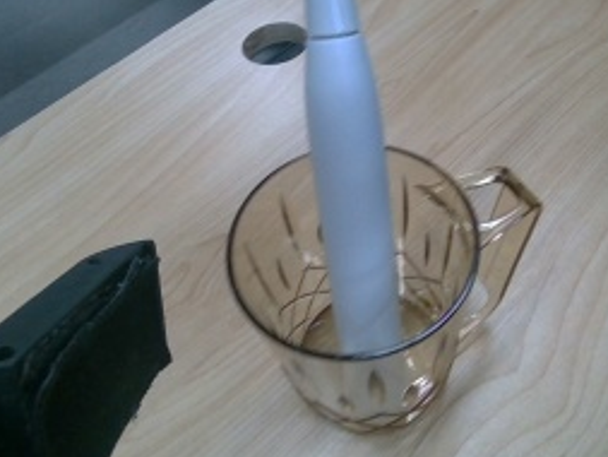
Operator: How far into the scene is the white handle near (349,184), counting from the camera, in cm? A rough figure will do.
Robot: About 16 cm
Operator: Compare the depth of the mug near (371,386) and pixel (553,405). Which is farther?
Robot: Pixel (553,405)
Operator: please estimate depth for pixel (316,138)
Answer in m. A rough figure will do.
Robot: About 0.16 m
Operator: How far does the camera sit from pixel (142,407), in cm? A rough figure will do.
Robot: About 24 cm
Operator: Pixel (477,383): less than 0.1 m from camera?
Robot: Nope
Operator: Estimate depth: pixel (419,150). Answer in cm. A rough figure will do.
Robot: About 30 cm
